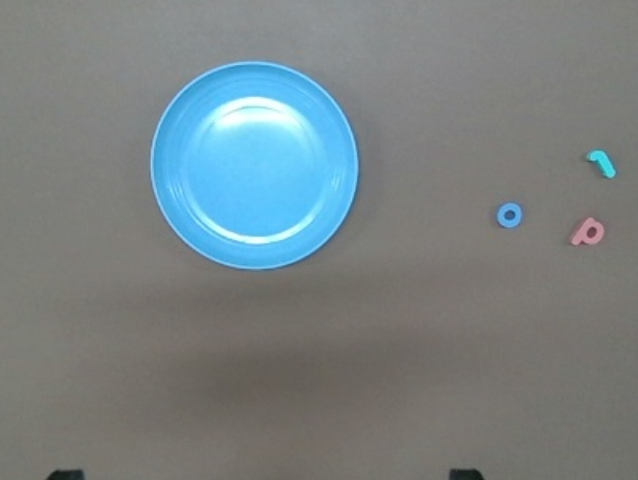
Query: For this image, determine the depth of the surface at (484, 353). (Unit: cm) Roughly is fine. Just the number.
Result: 65
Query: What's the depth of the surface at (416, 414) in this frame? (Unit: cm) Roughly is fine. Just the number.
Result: 66
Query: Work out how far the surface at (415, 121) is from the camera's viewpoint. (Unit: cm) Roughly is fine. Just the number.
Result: 61
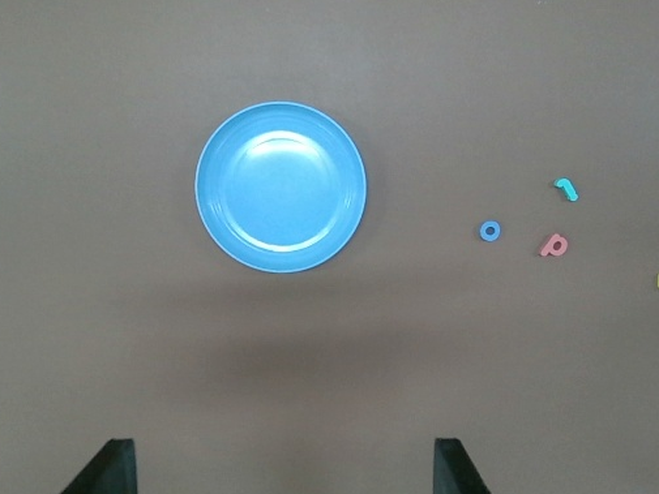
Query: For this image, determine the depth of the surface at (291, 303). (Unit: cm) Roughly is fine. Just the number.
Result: 63
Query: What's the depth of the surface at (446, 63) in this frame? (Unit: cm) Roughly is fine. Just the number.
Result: 59
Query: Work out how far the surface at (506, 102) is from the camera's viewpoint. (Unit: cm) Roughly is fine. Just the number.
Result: 60
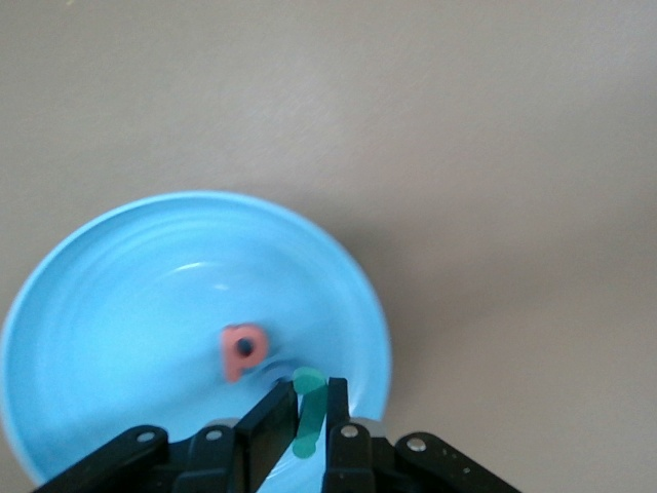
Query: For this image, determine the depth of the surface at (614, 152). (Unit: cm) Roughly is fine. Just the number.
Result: 25
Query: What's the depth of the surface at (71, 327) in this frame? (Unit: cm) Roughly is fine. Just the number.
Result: 21
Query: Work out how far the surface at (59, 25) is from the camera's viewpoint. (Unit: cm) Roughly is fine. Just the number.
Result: 20
